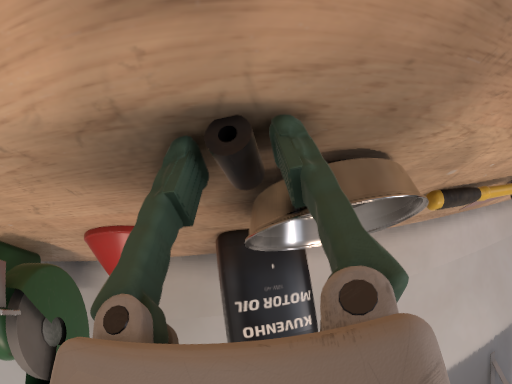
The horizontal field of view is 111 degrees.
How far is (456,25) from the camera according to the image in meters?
0.070

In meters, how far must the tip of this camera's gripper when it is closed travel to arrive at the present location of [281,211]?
0.046

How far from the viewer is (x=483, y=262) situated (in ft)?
1.770

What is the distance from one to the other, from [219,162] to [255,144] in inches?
0.74

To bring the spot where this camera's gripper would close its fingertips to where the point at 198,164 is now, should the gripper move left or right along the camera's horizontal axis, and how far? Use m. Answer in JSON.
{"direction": "left", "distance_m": 0.019}

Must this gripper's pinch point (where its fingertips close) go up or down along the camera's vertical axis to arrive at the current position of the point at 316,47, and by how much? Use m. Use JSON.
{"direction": "up", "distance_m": 0.032}

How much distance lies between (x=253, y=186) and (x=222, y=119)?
0.150ft

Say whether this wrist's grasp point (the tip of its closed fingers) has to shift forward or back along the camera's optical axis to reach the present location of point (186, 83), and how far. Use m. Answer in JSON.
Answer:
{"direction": "back", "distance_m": 0.040}

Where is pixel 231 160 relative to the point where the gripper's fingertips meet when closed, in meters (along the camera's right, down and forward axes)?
(-0.001, 0.007, -0.018)

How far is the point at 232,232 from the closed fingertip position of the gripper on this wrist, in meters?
0.200

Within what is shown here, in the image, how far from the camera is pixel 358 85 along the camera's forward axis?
4.20 inches

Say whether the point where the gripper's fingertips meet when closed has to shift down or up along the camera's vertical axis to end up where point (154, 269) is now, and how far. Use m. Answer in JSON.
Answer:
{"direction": "down", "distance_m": 0.048}

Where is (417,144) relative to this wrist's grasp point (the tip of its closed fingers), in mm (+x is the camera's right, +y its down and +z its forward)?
(129, -14, 35)

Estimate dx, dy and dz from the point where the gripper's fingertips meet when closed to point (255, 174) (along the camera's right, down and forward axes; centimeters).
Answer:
(0.9, 1.2, 0.5)

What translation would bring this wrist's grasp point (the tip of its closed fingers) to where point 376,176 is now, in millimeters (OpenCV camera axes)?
(81, 12, 11)

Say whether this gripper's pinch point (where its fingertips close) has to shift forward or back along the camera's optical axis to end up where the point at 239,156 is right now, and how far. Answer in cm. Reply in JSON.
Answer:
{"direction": "back", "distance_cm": 1.9}

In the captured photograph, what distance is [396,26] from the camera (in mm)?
75

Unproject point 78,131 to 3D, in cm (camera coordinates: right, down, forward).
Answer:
(-8.6, -2.9, 10.5)

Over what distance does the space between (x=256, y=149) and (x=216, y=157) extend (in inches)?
0.82

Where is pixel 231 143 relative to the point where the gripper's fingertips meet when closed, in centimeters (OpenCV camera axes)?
(-0.1, 0.0, -2.1)
